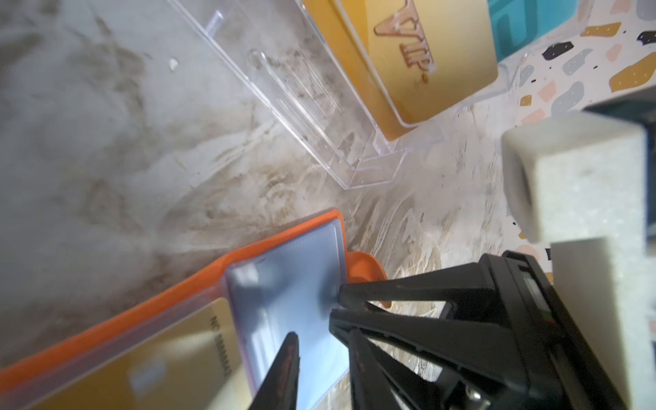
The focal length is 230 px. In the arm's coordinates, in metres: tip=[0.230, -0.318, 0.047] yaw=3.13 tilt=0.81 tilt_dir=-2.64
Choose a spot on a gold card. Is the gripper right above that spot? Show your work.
Gold card: pixel (427, 43)
Going straight down, the gripper lands at: (280, 318)
Offset right in the image ≈ 0.042 m
Offset up in the image ≈ 0.116 m
Image right, in the arm's axes = (cos(yaw), sin(yaw)) = (cos(3.13), sin(3.13)) = (-1.000, 0.012)
Image up, in the arm's axes = (-sin(yaw), cos(yaw)) = (-0.012, -1.000)
Move = offset right * image right + offset up * image up = 0.042 * (-1.000, 0.012) + 0.116 * (-0.012, -1.000) = (-0.043, -0.115) m
New position = tip + move = (0.230, -0.318) + (-0.043, -0.115) = (0.187, -0.433) m
Distance to move = sqrt((-0.043)^2 + (-0.115)^2) = 0.123 m
Lined up (within 0.02 m)? 0.123 >= 0.02, so no
